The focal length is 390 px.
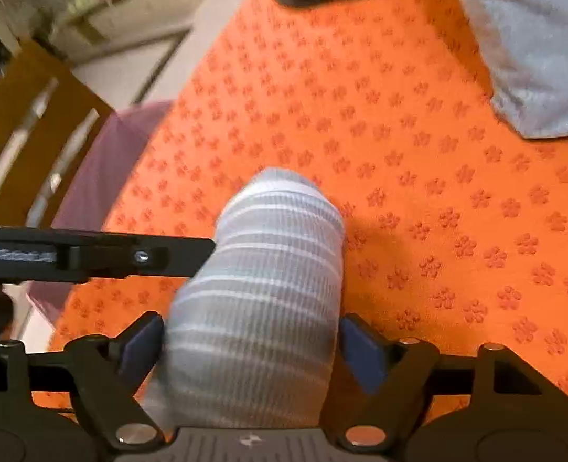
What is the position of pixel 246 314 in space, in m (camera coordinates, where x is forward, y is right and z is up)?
(0.107, -0.010, -0.023)

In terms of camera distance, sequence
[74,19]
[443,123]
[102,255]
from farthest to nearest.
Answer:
[74,19]
[443,123]
[102,255]

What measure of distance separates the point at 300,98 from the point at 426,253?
0.157 meters

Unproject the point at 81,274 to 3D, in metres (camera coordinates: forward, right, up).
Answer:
(0.140, -0.081, -0.018)

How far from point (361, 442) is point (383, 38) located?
292mm

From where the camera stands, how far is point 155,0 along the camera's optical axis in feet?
7.412

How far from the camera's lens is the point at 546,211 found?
0.169 m

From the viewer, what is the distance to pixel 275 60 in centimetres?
32.1

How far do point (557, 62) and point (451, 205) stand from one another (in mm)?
103

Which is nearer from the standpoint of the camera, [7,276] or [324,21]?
[7,276]

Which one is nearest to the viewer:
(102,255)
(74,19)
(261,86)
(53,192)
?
(102,255)

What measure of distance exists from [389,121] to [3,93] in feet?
2.379

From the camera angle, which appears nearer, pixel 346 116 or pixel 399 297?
pixel 399 297

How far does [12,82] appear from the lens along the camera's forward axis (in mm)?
582

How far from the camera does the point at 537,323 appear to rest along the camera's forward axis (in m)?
0.152

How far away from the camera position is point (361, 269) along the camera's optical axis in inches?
8.21

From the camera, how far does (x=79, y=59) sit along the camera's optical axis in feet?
10.599

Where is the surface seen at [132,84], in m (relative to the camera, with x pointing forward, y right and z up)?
(2.264, -0.966, 0.954)

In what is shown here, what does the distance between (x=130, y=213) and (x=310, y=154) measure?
17.0 cm

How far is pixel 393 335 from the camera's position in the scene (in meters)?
0.185

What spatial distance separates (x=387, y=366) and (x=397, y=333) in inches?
3.75

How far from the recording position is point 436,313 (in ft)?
0.588

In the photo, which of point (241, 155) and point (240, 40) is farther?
point (240, 40)
